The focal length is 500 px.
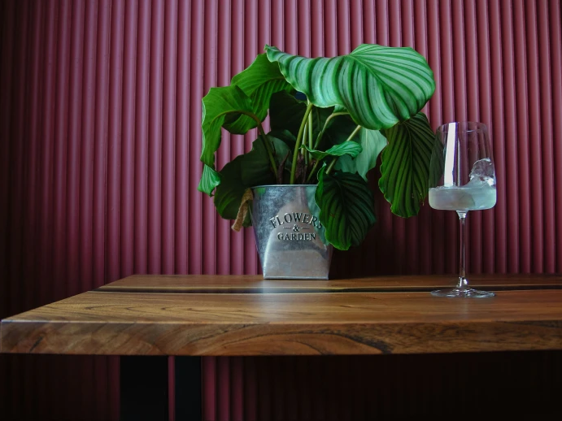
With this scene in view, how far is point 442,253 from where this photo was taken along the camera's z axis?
1.17m

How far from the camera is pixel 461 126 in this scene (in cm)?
70

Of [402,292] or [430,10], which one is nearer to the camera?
[402,292]

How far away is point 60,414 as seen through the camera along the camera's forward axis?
1.11 m

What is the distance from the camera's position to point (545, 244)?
1.20 metres

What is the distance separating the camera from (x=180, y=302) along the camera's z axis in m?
0.63

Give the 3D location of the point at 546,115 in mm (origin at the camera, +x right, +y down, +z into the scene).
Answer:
(641, -229, 1213)

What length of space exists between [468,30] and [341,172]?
1.94 ft

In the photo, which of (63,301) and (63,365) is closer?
(63,301)

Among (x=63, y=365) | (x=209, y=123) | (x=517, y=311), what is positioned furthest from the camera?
(x=63, y=365)

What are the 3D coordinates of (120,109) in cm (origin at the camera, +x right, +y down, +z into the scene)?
(-37, -24, 115)

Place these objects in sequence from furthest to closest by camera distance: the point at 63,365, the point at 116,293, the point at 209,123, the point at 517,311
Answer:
the point at 63,365 → the point at 209,123 → the point at 116,293 → the point at 517,311

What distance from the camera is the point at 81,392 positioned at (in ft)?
3.65

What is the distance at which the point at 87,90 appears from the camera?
1.15 meters

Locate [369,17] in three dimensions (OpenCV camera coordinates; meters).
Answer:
(0.21, -0.46, 1.18)

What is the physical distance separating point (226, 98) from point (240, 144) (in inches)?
11.5

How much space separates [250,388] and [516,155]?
0.83 m

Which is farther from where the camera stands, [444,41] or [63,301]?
[444,41]

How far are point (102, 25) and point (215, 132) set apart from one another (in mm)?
494

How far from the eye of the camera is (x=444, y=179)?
700 mm

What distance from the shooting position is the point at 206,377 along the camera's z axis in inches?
43.9

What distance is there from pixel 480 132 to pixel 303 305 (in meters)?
0.35

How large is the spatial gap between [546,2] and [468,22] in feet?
0.66
